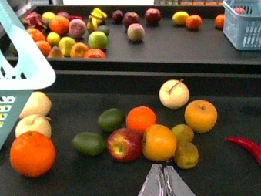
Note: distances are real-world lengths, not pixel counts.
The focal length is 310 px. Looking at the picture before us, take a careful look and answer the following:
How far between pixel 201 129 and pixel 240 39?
0.659 metres

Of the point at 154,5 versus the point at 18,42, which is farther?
the point at 154,5

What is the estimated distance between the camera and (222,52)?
4.189ft

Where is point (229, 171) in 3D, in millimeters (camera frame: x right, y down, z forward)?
(224, 166, 682)

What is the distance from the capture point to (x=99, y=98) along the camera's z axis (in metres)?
0.947

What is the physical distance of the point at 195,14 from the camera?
164.6 cm

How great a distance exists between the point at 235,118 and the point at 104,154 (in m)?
0.387

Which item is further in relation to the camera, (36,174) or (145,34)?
(145,34)

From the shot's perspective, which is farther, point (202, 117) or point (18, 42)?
point (202, 117)

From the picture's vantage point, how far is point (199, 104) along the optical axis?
31.61 inches

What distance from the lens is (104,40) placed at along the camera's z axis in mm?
1253

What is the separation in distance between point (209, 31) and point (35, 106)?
988 mm

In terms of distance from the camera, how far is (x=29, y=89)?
13.69 inches

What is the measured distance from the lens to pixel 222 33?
1460 millimetres

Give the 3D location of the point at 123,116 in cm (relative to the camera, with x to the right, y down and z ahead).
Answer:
(-1.8, 4.8, 81.2)

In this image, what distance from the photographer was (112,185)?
0.647m

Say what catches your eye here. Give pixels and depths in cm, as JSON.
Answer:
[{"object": "small dull-yellow fruit", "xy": [186, 154], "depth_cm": 67.6}]

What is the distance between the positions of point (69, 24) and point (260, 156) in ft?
3.262
